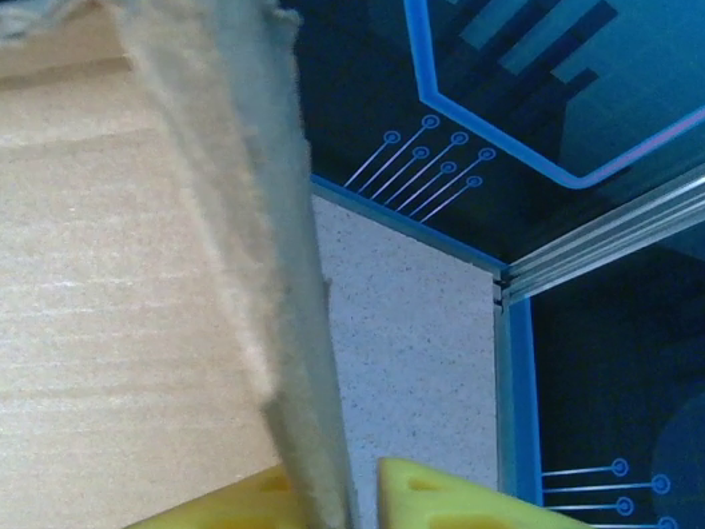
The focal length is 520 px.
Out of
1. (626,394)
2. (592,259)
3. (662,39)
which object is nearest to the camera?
(662,39)

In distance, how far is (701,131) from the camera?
488 millimetres

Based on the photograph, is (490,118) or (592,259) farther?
(592,259)

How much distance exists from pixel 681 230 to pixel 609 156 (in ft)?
0.383

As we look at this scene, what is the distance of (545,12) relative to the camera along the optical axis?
41.2 cm

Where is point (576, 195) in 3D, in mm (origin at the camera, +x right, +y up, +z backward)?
(246, 75, -581)

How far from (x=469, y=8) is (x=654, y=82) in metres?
0.175

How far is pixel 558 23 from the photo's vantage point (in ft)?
1.371

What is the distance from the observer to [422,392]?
53.8 cm

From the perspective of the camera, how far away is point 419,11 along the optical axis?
0.421 meters

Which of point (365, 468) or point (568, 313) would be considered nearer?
point (365, 468)

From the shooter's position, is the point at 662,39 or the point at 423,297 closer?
the point at 662,39

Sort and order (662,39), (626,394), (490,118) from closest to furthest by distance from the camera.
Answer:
(662,39), (490,118), (626,394)

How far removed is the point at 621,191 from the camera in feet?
1.866

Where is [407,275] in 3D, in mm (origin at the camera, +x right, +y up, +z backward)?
(62, -13, -593)

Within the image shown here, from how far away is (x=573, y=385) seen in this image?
599mm

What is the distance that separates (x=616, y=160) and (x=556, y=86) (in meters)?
0.121

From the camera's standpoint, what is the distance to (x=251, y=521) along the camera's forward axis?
0.069 meters

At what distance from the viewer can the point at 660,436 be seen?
494 millimetres

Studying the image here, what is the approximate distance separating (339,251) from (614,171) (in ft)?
0.970

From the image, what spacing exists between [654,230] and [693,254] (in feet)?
0.152

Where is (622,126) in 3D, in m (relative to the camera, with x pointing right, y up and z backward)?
(0.252, 0.128, -0.495)

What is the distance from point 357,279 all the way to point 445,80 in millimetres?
211
